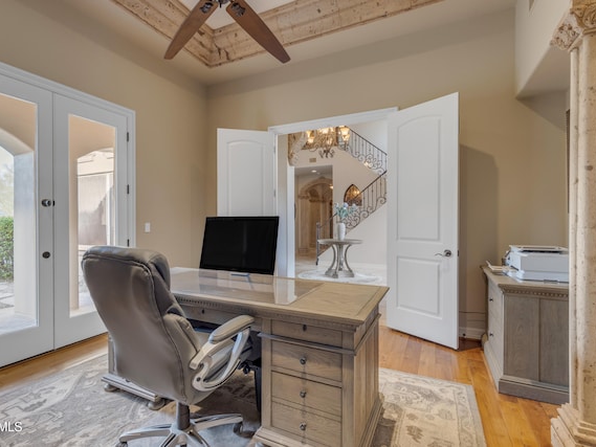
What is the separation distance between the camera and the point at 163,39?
343 cm

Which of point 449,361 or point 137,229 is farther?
point 137,229

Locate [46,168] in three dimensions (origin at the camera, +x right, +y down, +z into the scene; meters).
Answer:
(-2.27, -0.50, 2.69)

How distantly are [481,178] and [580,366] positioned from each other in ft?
6.80

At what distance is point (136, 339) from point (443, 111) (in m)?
3.11

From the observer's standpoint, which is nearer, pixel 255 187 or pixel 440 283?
pixel 440 283

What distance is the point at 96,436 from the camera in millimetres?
1675

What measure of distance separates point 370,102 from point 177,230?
2.96 metres

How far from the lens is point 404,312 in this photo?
336 cm

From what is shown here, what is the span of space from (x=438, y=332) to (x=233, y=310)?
225 cm

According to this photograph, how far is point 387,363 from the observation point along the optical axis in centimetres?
270

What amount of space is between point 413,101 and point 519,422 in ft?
9.70

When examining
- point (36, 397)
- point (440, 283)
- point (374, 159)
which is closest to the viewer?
point (36, 397)

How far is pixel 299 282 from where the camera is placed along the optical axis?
2155 millimetres

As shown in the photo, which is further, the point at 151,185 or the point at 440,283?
the point at 151,185

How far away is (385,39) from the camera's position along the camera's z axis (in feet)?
11.7

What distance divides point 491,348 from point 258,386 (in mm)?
1994

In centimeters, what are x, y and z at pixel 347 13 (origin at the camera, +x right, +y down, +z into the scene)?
(51, -220, 328)

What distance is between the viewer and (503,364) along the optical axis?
2286 mm

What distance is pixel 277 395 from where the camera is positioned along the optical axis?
1.57m

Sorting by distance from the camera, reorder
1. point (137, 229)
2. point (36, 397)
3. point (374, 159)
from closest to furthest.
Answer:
point (36, 397)
point (137, 229)
point (374, 159)

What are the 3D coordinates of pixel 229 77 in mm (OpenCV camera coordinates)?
(-983, -2085, 4413)

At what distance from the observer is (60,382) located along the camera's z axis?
7.26 feet
